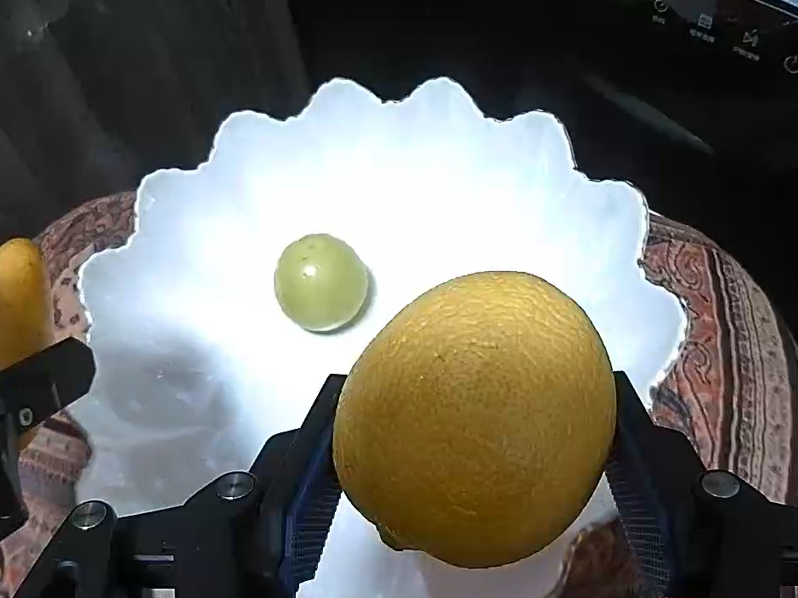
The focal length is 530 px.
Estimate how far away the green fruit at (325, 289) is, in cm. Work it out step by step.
Physical size ~ 5.1 cm
Edges: (289, 244), (353, 324)
Size in the image = sqrt((353 - 289)**2 + (324 - 244)**2) = 102 px
Distance from the camera = focal length * physical size / size in the image = 530 * 5.1 / 102 = 26.5 cm
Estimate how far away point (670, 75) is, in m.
0.300
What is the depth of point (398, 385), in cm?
8.5
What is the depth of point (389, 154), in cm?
29.4
